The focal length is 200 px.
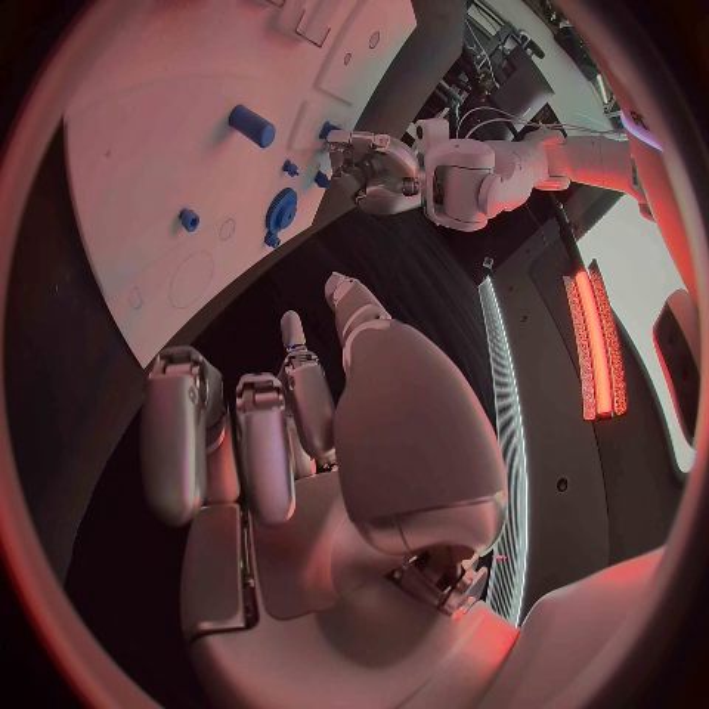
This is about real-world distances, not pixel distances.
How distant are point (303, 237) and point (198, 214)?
1.078 ft

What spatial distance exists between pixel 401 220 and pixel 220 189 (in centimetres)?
200.3

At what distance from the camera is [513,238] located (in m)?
2.170

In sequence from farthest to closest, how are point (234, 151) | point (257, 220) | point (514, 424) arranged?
1. point (514, 424)
2. point (257, 220)
3. point (234, 151)

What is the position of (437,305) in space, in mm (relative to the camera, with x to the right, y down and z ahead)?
(688, -304, 1436)

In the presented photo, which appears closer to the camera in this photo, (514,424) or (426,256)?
(514,424)

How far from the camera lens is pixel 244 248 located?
24.1 centimetres

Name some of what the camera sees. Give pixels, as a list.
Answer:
- blue cylinder [251, 126]

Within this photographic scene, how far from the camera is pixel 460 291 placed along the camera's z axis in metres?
1.923

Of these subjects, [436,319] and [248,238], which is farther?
[436,319]

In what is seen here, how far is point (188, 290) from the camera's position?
17.7cm

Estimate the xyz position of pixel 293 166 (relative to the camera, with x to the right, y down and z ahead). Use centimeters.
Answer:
(-6.9, -18.7, 20.0)

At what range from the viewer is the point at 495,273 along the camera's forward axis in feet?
7.872

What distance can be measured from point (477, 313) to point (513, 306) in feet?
1.409

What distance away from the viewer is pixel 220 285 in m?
0.237

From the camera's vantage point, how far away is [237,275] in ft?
0.863

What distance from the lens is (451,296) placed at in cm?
170.3

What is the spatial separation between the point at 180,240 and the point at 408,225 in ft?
7.007
